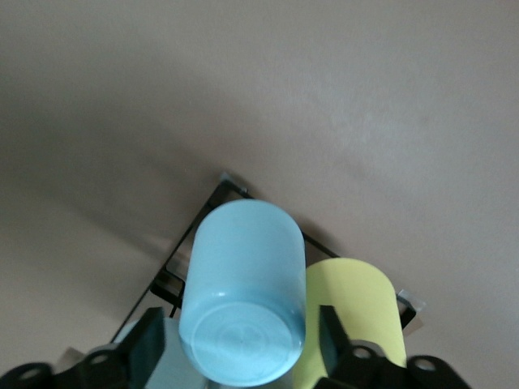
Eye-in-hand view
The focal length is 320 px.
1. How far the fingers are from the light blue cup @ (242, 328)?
~1.6 centimetres.
